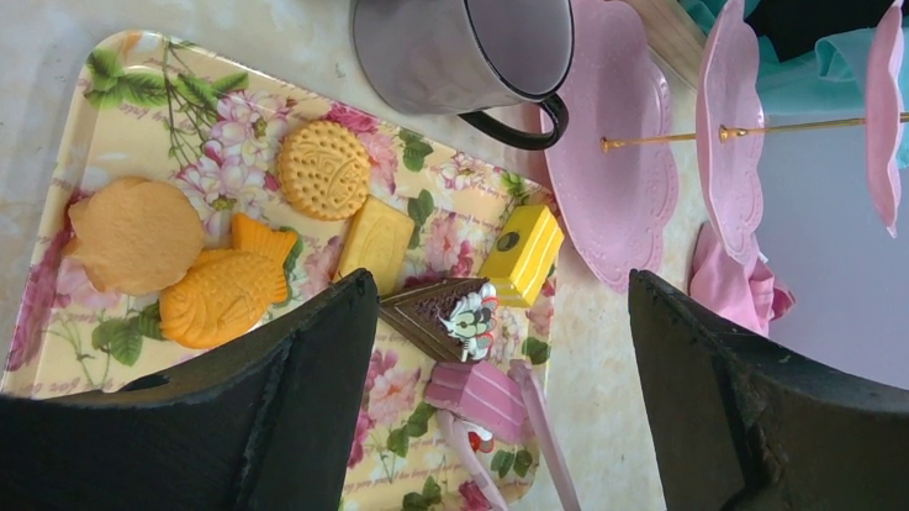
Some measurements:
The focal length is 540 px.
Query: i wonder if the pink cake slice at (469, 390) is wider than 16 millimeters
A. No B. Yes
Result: B.
